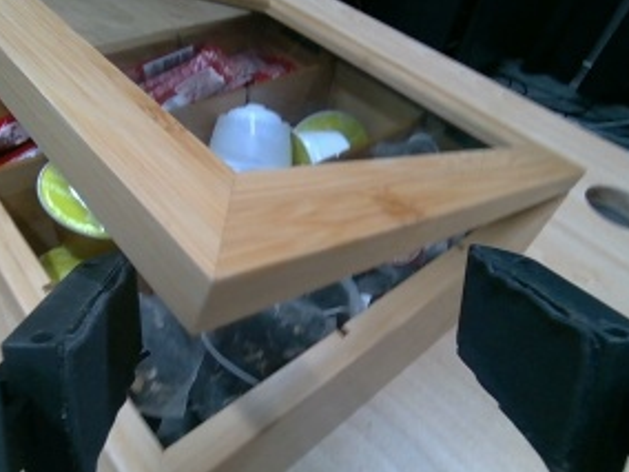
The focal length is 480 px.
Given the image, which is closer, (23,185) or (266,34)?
(23,185)

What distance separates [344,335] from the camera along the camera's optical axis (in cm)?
15.9

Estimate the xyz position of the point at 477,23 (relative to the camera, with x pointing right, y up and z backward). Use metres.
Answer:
(0.518, 0.687, -1.626)

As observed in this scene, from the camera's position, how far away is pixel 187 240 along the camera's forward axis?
8.9 cm

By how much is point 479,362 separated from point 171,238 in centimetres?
6.2

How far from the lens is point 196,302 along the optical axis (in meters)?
0.094

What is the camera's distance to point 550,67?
82.91 inches

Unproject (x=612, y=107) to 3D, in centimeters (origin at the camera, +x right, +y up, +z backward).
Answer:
(112.9, 49.2, -198.5)

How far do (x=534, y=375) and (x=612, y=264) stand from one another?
0.293 metres

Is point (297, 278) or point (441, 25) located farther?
point (441, 25)

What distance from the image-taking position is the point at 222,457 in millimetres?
124

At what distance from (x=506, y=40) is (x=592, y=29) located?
33.5 centimetres

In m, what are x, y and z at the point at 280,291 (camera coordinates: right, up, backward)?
(-0.007, -0.010, -0.091)

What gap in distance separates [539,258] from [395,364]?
0.508ft

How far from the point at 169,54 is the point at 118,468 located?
0.243 m

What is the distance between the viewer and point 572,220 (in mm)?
356

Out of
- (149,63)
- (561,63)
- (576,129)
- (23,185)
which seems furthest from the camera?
(561,63)

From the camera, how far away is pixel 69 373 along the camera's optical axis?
6.0 centimetres

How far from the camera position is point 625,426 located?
72mm

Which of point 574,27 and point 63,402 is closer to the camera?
point 63,402

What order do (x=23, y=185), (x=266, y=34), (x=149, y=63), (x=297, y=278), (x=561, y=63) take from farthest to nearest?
(x=561, y=63), (x=266, y=34), (x=149, y=63), (x=23, y=185), (x=297, y=278)

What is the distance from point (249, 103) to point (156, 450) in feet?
0.626

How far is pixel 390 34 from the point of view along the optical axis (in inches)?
21.01
